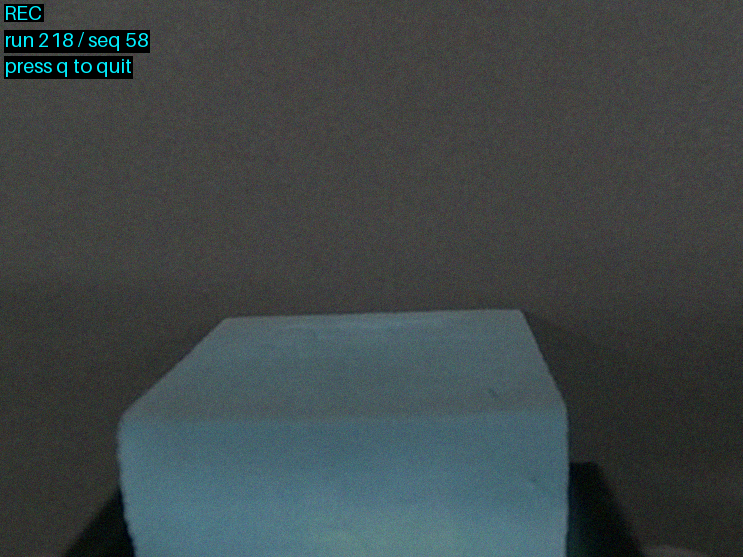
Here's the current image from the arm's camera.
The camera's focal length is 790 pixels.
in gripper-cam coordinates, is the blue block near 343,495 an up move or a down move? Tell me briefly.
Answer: Direction: up.
